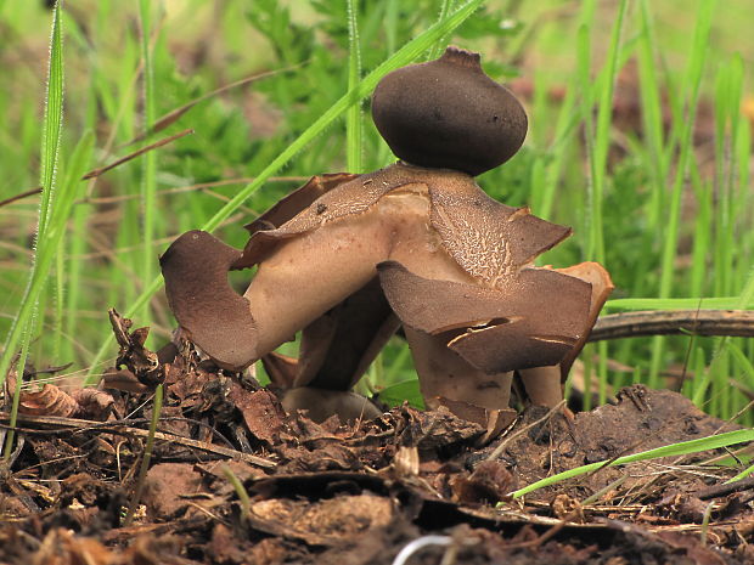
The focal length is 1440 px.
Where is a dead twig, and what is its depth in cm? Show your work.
Position in the image: (135, 154)
Opposite edges: (82, 179), (192, 129)
Span in pixels = sqrt((192 - 82)^2 + (179 - 129)^2) = 121 px
Real span ≈ 2.6 cm
Depth = focal length * real span / span in pixels = 1440 * 2.6 / 121 = 30.9 cm
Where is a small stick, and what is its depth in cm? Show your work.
Position in the image: (523, 431)
Opposite edges: (487, 458), (564, 401)
Span in pixels = sqrt((564 - 487)^2 + (458 - 401)^2) = 96 px
Real span ≈ 1.7 cm
Depth = focal length * real span / span in pixels = 1440 * 1.7 / 96 = 25.5 cm
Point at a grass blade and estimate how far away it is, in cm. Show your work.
Position in the image: (648, 455)
Opposite edges: (512, 493), (753, 430)
Span in pixels = sqrt((753 - 512)^2 + (493 - 430)^2) = 249 px
Real span ≈ 4.6 cm
Depth = focal length * real span / span in pixels = 1440 * 4.6 / 249 = 26.6 cm
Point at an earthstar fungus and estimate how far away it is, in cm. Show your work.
Position in the image: (401, 266)
Opposite edges: (179, 321), (569, 230)
Span in pixels = sqrt((569 - 179)^2 + (321 - 230)^2) = 400 px
Real span ≈ 7.6 cm
Depth = focal length * real span / span in pixels = 1440 * 7.6 / 400 = 27.4 cm
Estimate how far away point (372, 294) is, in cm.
29.4
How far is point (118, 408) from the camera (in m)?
0.272
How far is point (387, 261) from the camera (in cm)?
26.6
